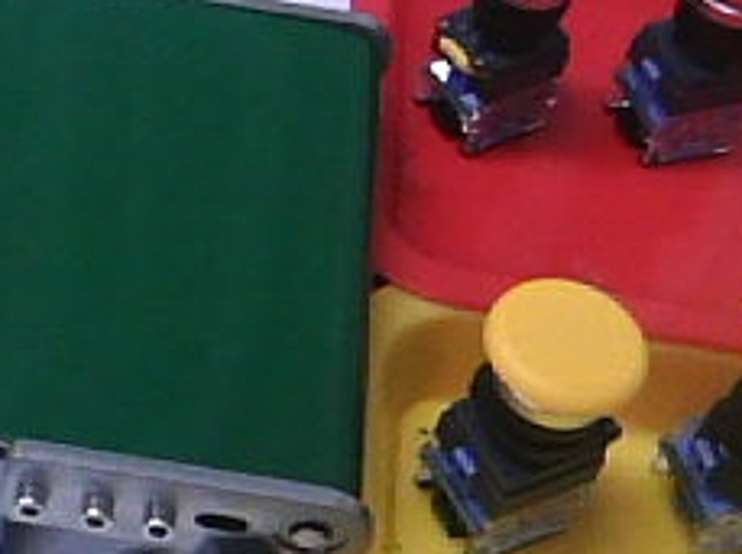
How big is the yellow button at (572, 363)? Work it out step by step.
Actual size ≈ 3.6 cm
Opposite edges: (532, 282), (599, 415)
Apparent size = √((599 - 532)² + (415 - 282)²) = 149 px
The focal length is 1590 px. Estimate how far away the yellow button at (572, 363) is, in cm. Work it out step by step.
Depth = focal length · actual size / apparent size = 1590 · 3.6 / 149 = 38.4 cm
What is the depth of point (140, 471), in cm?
34.1
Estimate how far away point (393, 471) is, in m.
0.422
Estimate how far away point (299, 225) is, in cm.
39.0
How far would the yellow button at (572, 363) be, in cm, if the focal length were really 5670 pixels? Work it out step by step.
Depth = focal length · actual size / apparent size = 5670 · 3.6 / 149 = 137.0 cm
